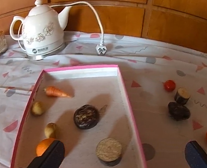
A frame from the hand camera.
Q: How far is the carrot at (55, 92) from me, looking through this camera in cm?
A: It's 28.7 cm away.
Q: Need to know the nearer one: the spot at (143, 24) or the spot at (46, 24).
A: Closer: the spot at (46, 24)
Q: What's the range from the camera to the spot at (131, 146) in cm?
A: The depth is 20.5 cm.
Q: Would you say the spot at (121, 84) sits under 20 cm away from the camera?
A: no
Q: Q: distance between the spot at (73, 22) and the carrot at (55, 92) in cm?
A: Around 35.0 cm.
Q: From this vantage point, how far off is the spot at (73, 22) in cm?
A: It's 52.3 cm away.
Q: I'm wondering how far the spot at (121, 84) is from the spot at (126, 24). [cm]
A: About 29.9 cm.
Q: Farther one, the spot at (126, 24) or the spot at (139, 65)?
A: The spot at (126, 24) is deeper.
